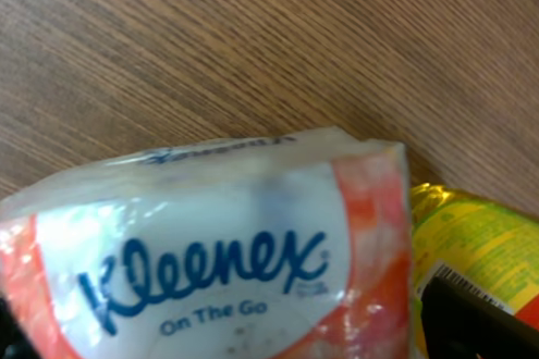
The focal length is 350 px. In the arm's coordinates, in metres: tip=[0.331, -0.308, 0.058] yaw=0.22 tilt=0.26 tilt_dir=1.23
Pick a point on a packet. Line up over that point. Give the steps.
Packet: pixel (209, 256)
Where the gripper would land: (215, 215)
Offset right in the image: about -0.008 m
Offset up in the image: about 0.026 m (as if seen from straight overhead; perspective puts the point's pixel below the landing spot)
Image right, in the arm's axes = (cos(yaw), sin(yaw)) = (cos(0.22), sin(0.22)) = (0.976, 0.218)
Image up, in the arm's axes = (-sin(yaw), cos(yaw)) = (-0.218, 0.976)
Move = offset right * image right + offset up * image up = -0.008 * (0.976, 0.218) + 0.026 * (-0.218, 0.976) = (-0.013, 0.024) m
New position = tip + move = (0.331, -0.308) + (-0.013, 0.024) = (0.318, -0.284) m
Length of the move = sqrt((-0.013)^2 + 0.024^2) = 0.027 m
Lined up before the move (within 0.02 m)? 0.027 >= 0.02, so no
